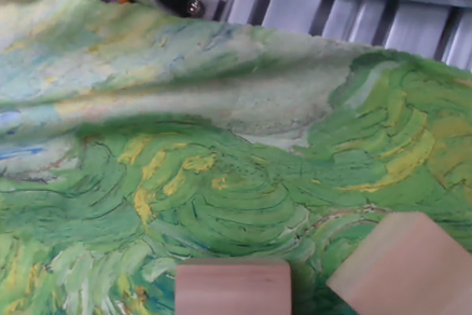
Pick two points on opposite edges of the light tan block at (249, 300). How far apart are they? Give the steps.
Actual span: about 6.0 cm
Endpoints: (175, 300), (291, 300)
Span in pixels = 291 - 175 = 116 px
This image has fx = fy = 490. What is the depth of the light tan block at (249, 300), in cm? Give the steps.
Distance = focal length * actual span / span in pixels = 490 * 6.0 / 116 = 25.3 cm
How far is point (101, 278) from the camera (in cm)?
31.3
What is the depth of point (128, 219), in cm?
31.5
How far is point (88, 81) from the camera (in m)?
0.322
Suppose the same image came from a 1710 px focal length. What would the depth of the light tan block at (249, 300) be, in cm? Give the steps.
Distance = focal length * actual span / span in pixels = 1710 * 6.0 / 116 = 88.4 cm
